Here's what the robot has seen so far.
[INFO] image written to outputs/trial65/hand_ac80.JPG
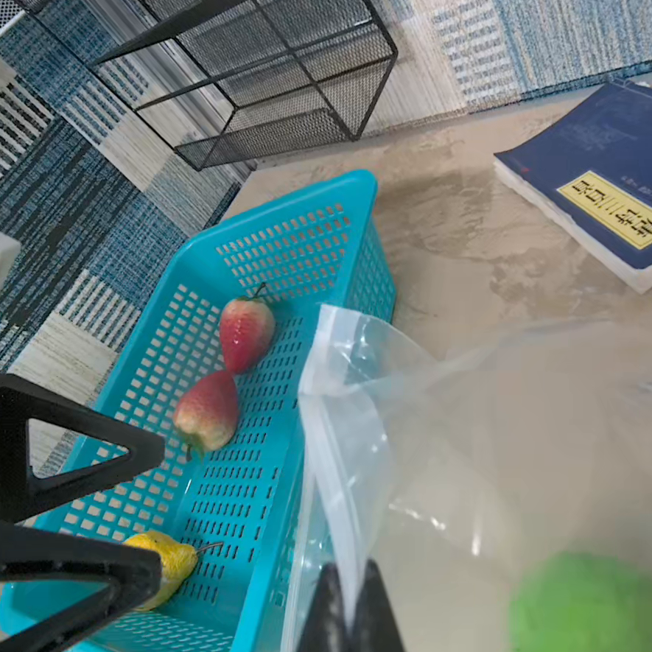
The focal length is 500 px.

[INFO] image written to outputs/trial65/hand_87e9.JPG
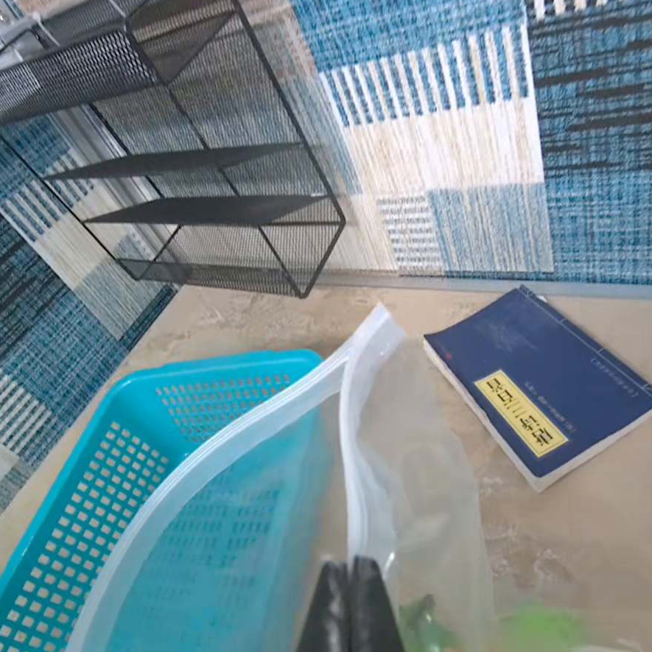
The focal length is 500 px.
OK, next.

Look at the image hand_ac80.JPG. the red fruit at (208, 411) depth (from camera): 45.8 cm
